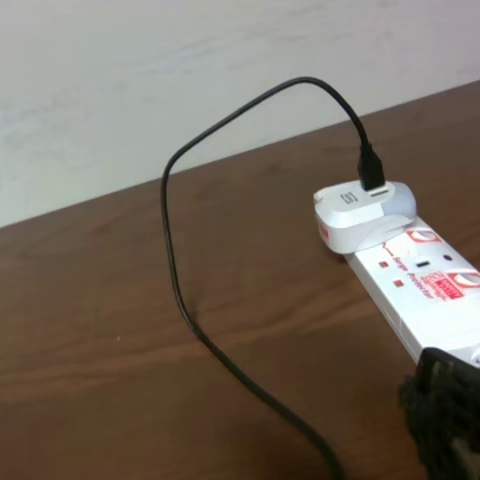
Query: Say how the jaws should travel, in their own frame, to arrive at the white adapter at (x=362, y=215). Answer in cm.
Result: 12.9 cm right, then 4.5 cm down, then 22.4 cm forward
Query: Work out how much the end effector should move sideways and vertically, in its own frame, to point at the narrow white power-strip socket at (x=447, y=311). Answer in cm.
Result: 15.6 cm right, then 7.5 cm down
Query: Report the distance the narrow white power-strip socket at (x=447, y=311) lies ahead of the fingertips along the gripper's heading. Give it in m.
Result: about 0.144 m
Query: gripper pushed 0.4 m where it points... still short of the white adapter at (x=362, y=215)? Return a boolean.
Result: false
